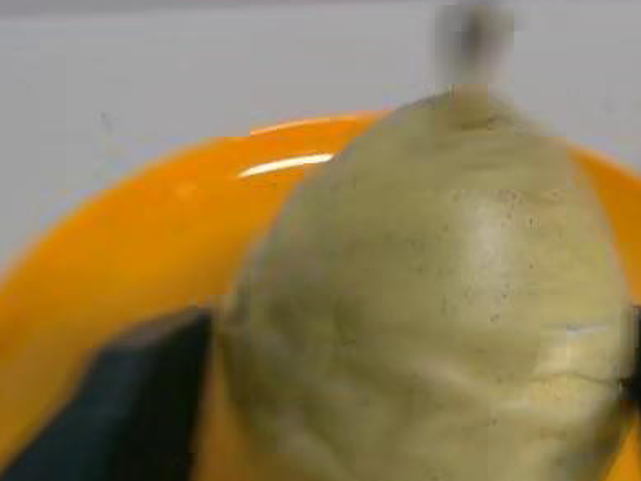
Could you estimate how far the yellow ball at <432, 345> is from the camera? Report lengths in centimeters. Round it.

8

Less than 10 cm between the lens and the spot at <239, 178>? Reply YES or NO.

NO

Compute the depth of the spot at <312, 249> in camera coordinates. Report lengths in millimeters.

90

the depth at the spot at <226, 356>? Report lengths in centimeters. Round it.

10

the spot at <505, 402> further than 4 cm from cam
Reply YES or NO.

YES

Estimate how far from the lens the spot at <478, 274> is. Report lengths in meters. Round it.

0.08

